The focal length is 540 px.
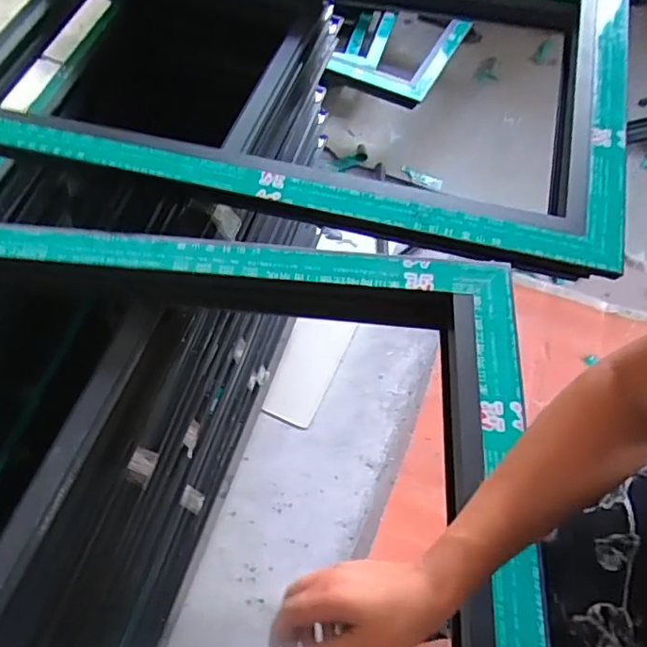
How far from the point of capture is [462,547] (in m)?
0.408

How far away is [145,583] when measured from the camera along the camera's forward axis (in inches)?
39.88

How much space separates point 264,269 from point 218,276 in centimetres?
5.6

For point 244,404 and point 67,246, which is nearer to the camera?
point 67,246

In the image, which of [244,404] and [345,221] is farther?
[244,404]

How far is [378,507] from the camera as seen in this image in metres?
1.382

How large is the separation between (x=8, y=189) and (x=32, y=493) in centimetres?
58.2

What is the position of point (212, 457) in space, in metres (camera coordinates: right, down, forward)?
(-0.256, 0.306, 1.186)

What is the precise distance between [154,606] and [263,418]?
1.825 ft

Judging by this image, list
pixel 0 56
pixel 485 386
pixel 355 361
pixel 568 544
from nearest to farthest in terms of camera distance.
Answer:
pixel 568 544 → pixel 485 386 → pixel 0 56 → pixel 355 361

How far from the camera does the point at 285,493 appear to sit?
1.364 m

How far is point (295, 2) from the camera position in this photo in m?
1.005

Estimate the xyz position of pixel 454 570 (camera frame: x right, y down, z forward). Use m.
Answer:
(0.093, 0.181, 0.403)

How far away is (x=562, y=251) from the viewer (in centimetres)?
70.1

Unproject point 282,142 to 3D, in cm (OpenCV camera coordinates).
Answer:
(-8.9, -35.4, 109.0)

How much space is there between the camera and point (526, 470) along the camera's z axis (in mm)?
422

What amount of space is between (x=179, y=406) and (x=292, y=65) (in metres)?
0.614

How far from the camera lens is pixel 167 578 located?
1072 millimetres

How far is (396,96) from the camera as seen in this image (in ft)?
6.128

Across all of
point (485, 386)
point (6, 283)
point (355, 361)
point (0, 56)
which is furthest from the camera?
point (355, 361)

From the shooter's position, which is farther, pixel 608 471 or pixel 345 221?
pixel 345 221

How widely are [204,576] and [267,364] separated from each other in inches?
22.16

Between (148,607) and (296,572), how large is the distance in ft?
1.238
